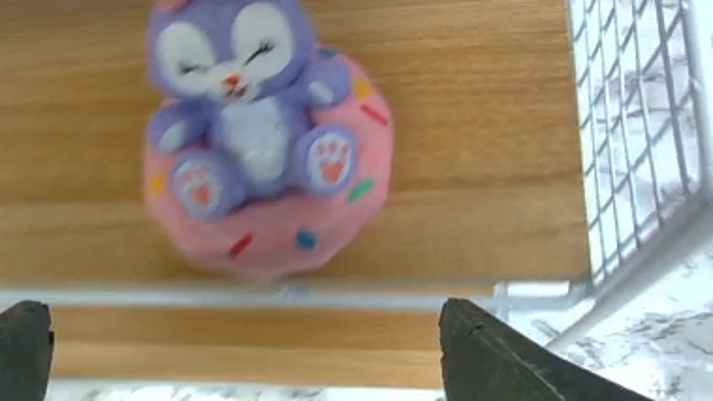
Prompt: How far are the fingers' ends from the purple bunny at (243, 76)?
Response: 52 millimetres

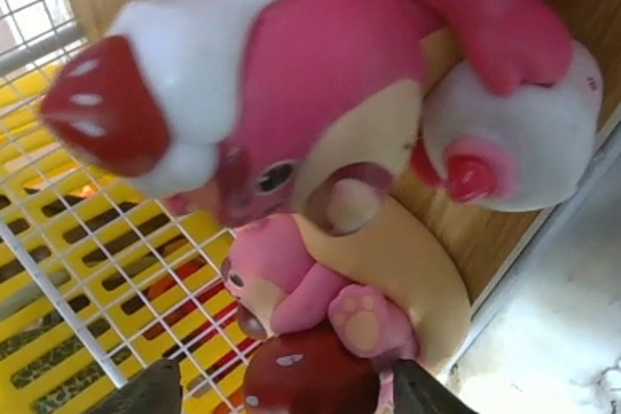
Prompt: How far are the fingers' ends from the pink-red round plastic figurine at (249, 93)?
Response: 96 millimetres

